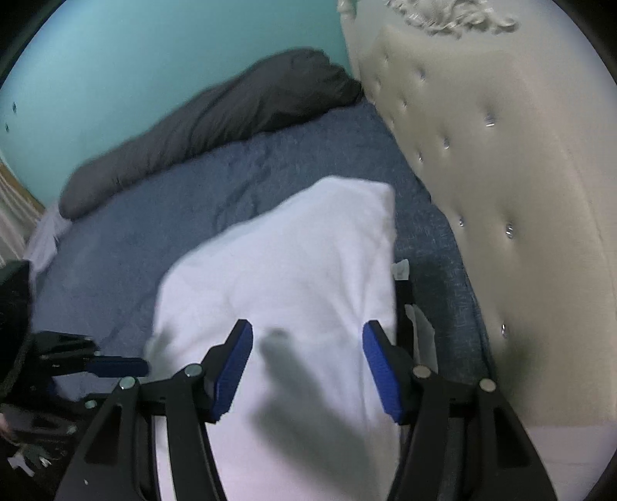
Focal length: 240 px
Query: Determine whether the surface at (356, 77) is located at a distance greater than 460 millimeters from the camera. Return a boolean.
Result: True
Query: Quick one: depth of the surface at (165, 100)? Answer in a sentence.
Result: The depth at the surface at (165, 100) is 875 millimeters.
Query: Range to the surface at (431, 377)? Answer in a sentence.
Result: The distance from the camera to the surface at (431, 377) is 64 millimeters.
